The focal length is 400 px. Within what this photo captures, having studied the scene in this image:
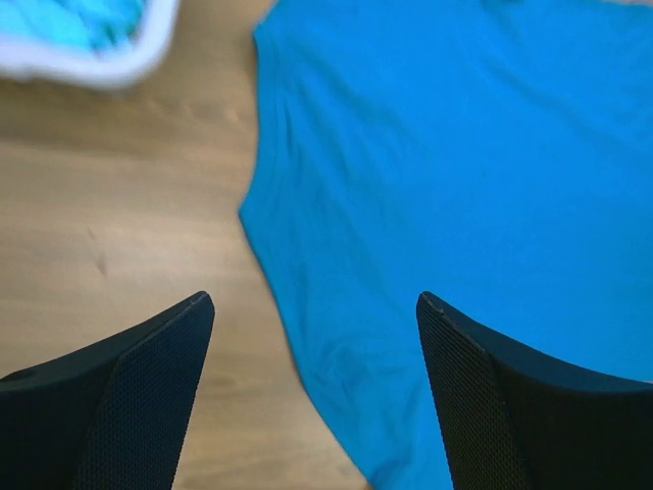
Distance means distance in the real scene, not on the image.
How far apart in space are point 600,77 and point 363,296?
1.274 feet

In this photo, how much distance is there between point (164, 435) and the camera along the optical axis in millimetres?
107

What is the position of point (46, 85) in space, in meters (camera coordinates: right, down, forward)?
(-0.207, -0.121, 0.289)

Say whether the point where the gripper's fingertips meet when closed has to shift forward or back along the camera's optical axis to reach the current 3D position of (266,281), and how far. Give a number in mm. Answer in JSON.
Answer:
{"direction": "forward", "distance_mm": 172}

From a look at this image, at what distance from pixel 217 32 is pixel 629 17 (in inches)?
19.38

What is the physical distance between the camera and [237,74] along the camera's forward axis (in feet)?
1.093

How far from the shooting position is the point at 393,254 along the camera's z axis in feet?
1.162

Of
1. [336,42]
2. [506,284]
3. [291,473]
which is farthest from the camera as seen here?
[506,284]

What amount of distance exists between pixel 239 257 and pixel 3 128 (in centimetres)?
18.7

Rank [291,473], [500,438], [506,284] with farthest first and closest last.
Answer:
[506,284] → [291,473] → [500,438]

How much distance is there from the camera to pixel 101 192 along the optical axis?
29.3cm

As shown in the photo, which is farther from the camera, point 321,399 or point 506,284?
point 506,284

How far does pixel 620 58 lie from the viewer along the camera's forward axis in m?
0.470

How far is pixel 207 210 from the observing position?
314mm

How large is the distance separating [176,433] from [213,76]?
29.4 cm

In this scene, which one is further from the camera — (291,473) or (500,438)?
(291,473)

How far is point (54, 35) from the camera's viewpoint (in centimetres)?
23.7

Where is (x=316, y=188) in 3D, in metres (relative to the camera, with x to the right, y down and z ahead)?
(-0.011, -0.052, 0.340)

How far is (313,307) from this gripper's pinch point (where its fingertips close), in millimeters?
182

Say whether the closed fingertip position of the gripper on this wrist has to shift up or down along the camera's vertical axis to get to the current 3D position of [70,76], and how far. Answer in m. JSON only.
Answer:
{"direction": "up", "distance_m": 0.107}

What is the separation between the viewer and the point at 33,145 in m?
0.283

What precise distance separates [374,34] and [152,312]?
0.314 meters

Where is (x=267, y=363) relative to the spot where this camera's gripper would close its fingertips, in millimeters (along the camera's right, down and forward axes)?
(-42, 71, 165)

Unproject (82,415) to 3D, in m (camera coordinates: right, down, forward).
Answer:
(-0.045, 0.030, 0.072)

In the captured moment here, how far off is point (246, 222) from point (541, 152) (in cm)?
31.5

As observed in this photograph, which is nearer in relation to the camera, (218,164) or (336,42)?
(218,164)

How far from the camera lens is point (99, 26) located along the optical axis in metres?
0.255
